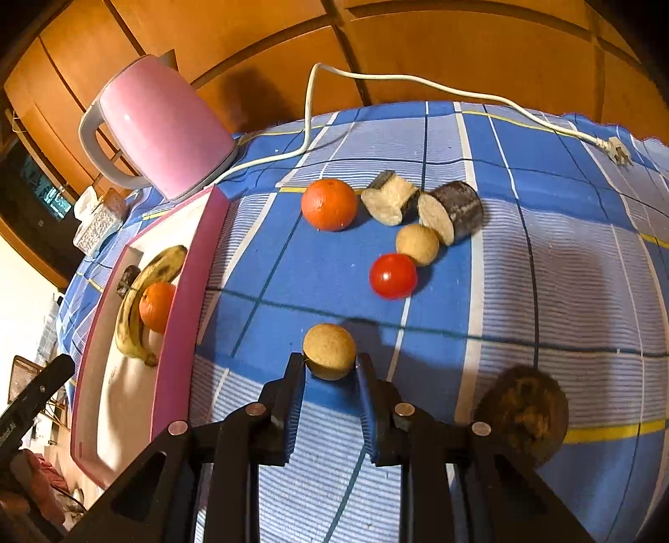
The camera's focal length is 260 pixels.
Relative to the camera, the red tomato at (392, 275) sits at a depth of 128mm.
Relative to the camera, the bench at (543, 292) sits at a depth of 109mm.
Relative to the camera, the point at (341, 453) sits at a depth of 104mm.
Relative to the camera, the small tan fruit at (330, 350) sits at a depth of 113mm.
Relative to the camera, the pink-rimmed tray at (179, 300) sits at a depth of 156mm.
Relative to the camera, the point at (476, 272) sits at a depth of 131mm.
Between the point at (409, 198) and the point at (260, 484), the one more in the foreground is the point at (260, 484).
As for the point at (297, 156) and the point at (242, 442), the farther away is the point at (297, 156).
